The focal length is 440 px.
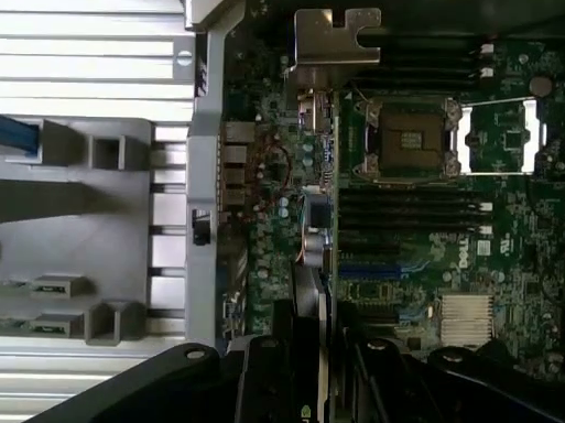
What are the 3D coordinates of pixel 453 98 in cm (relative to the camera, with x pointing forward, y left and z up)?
(38.0, -15.1, 10.0)

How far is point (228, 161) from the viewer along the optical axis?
0.358 meters

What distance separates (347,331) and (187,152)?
14.4cm

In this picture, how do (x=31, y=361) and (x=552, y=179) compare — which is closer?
(x=552, y=179)

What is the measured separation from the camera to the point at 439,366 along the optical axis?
10.4 cm

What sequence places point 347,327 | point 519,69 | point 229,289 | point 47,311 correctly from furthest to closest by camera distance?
point 47,311 > point 519,69 > point 229,289 > point 347,327

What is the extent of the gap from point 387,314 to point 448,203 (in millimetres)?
113

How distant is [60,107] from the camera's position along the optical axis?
406 millimetres

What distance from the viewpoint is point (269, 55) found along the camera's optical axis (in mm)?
382

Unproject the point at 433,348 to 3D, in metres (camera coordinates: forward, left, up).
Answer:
(0.391, -0.135, -0.123)

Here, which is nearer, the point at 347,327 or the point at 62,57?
the point at 347,327

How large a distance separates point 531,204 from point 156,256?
1.123 feet

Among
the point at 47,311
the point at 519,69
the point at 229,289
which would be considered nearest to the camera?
the point at 229,289

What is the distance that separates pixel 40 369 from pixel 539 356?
467 millimetres

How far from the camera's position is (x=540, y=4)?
0.312 metres

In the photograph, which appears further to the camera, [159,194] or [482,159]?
[159,194]

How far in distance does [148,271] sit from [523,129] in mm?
350

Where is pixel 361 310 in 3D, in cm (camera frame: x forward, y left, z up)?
(39.1, -7.1, -8.8)

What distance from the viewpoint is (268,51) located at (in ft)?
1.254

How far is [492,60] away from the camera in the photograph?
36.4 centimetres

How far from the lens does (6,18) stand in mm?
400

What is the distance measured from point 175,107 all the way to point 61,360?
0.875ft

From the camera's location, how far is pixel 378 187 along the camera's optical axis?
1.260 ft
